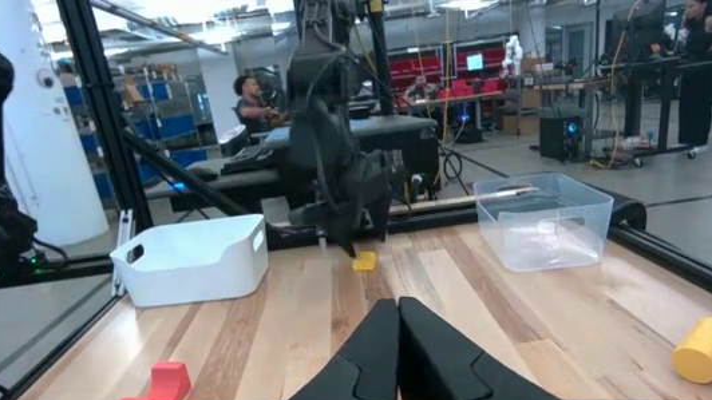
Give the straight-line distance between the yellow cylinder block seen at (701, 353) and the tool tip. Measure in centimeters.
34 cm
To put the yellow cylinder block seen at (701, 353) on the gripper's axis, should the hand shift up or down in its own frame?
down
